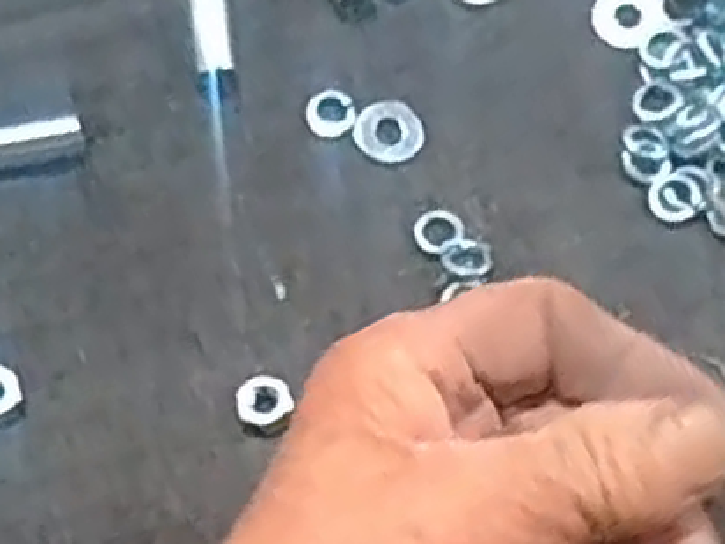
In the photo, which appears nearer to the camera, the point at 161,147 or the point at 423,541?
the point at 423,541

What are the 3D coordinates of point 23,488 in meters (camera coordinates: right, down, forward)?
(-0.084, 0.054, 0.317)

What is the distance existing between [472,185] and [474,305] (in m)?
0.105

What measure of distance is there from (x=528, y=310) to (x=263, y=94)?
0.131 metres

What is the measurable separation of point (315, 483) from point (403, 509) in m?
0.018

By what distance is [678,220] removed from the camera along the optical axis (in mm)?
352

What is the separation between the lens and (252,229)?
0.348 meters

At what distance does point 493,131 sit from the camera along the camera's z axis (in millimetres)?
365

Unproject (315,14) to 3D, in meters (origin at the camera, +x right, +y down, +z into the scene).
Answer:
(-0.013, -0.072, 0.370)

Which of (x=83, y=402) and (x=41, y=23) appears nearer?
(x=83, y=402)

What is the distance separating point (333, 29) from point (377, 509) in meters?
0.183

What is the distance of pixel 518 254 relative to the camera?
0.345 metres

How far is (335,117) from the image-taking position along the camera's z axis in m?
0.360

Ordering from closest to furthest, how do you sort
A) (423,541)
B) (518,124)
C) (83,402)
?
1. (423,541)
2. (83,402)
3. (518,124)

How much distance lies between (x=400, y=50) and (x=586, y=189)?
6.6cm

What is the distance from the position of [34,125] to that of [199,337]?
0.080 m

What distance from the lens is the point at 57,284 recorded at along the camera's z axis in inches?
13.48

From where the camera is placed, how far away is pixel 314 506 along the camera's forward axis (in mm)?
228

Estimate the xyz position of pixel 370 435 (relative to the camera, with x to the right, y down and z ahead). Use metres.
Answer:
(0.001, 0.030, 0.239)

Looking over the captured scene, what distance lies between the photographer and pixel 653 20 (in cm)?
37.3

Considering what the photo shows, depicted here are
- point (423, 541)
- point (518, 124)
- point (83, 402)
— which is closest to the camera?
point (423, 541)

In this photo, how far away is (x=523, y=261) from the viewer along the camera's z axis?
1.130 feet

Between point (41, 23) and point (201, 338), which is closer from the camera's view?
point (201, 338)
